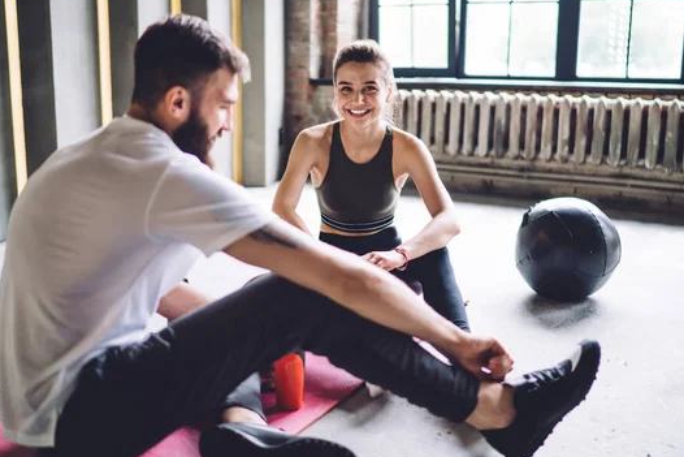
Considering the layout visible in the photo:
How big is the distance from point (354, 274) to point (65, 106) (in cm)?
317

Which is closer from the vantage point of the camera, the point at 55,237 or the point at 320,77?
the point at 55,237

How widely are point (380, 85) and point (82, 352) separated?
1.53 meters

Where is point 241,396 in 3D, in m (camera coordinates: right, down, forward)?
(-0.25, 0.42, 1.80)

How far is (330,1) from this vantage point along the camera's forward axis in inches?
231

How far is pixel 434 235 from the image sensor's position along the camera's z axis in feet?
7.91

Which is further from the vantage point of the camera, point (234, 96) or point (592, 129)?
point (592, 129)

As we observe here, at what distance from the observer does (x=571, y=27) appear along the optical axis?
5462 millimetres

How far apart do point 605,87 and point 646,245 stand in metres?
1.51

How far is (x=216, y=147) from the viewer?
5351 millimetres

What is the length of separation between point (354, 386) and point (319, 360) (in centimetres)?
22

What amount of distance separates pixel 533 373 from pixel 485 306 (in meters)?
1.35

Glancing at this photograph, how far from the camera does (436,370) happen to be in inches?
60.3

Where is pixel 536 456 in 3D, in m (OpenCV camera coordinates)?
(0.49, 0.57, 1.84)

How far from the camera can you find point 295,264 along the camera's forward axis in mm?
1385

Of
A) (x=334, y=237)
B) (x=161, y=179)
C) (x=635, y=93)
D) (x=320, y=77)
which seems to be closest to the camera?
(x=161, y=179)

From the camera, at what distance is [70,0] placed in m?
4.00

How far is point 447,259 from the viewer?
8.13 feet

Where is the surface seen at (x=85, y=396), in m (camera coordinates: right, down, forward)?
(-0.48, 0.31, 1.34)

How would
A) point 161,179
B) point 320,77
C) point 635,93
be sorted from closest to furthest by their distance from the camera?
point 161,179 → point 635,93 → point 320,77

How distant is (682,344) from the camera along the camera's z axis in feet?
8.72

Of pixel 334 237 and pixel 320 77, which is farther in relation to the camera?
pixel 320 77

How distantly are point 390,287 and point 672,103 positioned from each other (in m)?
4.17
